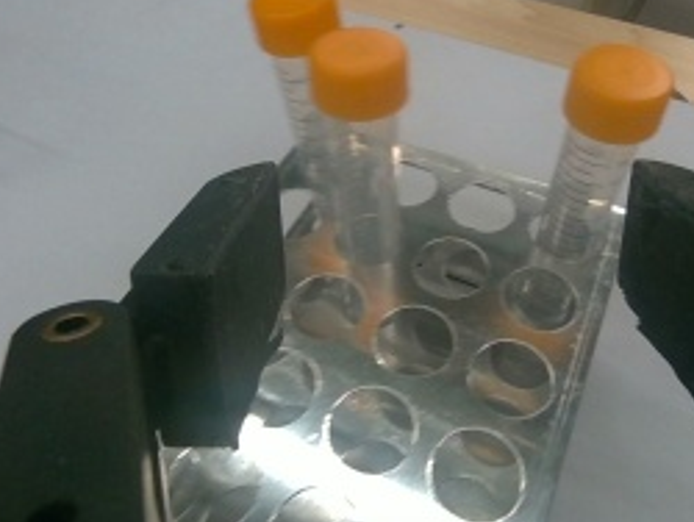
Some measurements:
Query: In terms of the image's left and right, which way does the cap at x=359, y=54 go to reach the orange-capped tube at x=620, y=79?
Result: right
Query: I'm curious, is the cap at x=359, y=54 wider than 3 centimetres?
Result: no
